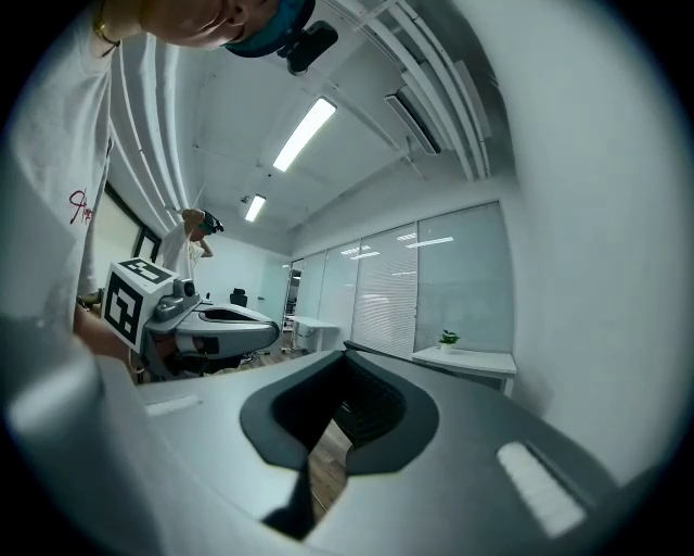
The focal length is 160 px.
### From where the camera sits, does the spot at pixel x=388, y=251 lie nearer than the distant small green potted plant near x=449, y=338? Answer in JSON.
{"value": false}

### How much distance separates the camera from the spot at pixel x=295, y=325 (m)? Answer in JSON.
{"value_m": 4.04}

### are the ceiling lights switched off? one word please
no

### How far from the camera would you say the spot at pixel x=378, y=160 is (m)? Answer in JSON.
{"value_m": 2.59}

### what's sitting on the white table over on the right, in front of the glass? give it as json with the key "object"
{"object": "potted plant"}

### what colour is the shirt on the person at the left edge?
white

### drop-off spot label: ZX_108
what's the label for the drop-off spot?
the drop-off spot's label is ZX_108.

